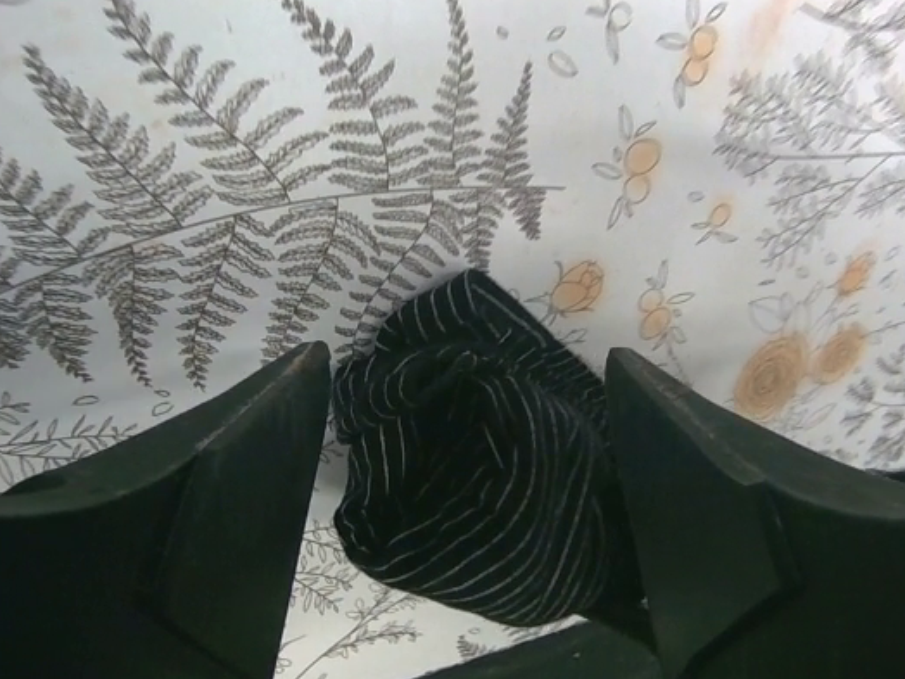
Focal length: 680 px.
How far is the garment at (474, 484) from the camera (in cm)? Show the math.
Actual size: about 8.6 cm
Endpoints: (438, 287), (500, 620)
Size in the image = sqrt((500 - 438)^2 + (620 - 287)^2) = 339 px
Distance from the camera = focal length * actual size / size in the image = 680 * 8.6 / 339 = 17.3 cm
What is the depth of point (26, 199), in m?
0.137
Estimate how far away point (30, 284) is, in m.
0.143
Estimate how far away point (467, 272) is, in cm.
18.7
